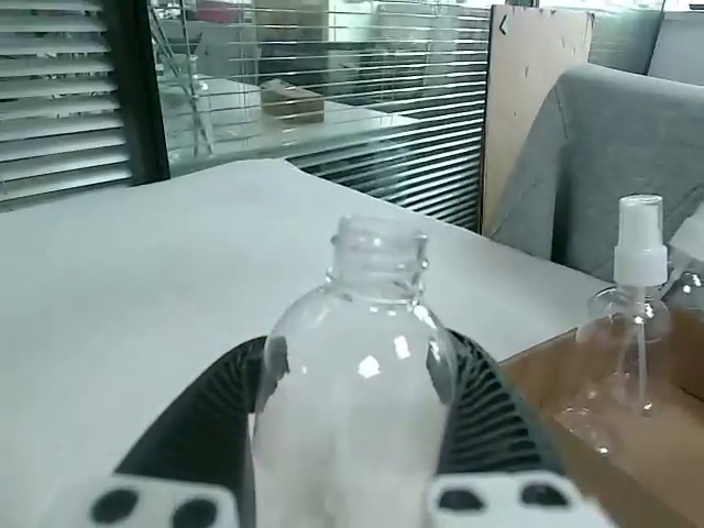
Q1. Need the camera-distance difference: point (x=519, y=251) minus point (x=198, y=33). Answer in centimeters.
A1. -21.1

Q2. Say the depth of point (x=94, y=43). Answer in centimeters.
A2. 64.5

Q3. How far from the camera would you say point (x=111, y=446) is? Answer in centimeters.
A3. 28.2

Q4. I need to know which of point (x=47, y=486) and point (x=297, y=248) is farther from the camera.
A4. point (x=297, y=248)

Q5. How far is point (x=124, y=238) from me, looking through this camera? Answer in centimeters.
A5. 52.8

